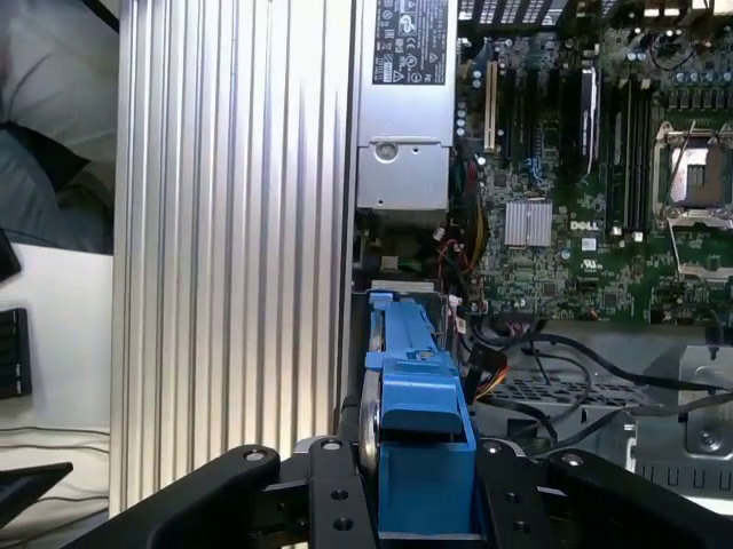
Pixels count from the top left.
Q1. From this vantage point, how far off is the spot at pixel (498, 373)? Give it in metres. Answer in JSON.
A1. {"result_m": 0.30}

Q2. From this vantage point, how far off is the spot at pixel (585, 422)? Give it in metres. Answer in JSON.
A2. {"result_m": 0.36}

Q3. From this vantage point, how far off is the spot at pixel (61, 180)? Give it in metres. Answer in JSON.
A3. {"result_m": 0.87}

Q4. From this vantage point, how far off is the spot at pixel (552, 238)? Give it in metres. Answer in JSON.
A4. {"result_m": 0.45}

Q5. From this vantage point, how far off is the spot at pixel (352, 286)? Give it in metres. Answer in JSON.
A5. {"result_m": 0.33}

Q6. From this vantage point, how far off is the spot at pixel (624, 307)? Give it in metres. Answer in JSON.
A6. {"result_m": 0.44}

